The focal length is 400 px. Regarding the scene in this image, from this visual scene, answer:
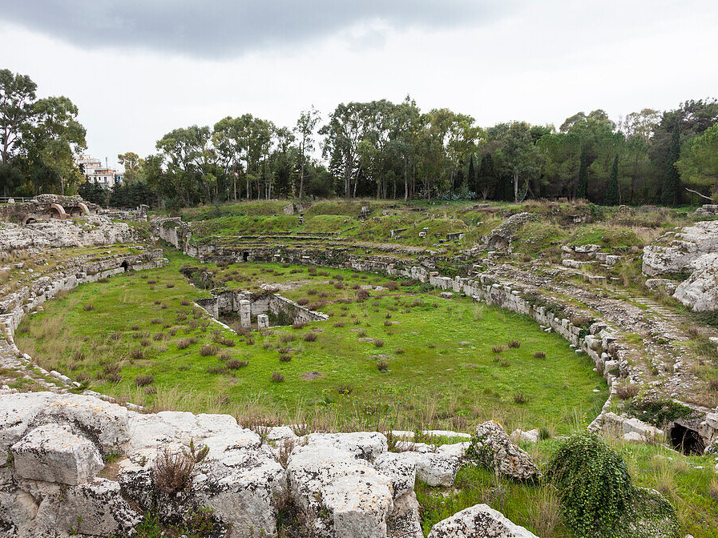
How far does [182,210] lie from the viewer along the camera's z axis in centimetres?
4777

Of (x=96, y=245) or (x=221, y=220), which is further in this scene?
(x=221, y=220)

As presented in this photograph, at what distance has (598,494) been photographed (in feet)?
12.1

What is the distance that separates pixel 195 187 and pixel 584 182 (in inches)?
1749

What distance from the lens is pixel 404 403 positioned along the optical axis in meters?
9.49

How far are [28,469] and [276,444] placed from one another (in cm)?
237

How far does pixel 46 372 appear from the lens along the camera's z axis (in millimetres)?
8923

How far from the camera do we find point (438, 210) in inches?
1396

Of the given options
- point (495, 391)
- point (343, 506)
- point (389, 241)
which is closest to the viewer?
point (343, 506)

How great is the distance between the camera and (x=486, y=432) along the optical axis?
4622 mm

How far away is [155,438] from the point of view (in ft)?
14.3

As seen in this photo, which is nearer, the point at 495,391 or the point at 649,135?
the point at 495,391

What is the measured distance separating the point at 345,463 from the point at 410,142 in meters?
45.7

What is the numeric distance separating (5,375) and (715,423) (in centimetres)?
1352

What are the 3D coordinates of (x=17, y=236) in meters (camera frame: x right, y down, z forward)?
(-23.69, -2.25, 26.00)

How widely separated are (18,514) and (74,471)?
2.57ft

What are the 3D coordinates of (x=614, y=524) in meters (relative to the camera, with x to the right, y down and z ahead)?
(2.21, 2.22, 3.56)

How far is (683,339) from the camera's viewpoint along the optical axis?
10.7 metres

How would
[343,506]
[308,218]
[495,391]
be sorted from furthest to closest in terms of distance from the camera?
[308,218] > [495,391] > [343,506]

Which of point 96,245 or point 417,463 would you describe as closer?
point 417,463

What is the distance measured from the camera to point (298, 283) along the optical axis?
955 inches

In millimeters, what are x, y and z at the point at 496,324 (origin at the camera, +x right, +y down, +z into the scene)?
(5457, 2231, 16167)

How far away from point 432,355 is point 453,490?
8935 millimetres
